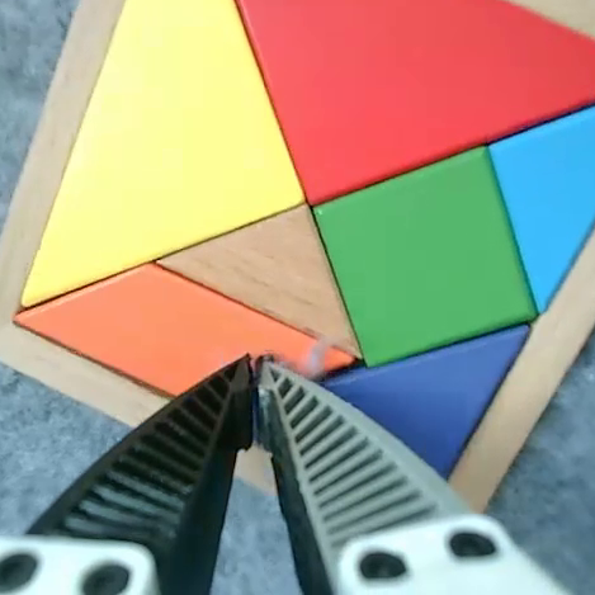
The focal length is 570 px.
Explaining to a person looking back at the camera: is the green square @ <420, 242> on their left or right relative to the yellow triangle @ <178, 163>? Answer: Left
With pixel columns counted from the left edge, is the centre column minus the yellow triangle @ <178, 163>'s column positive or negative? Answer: Positive
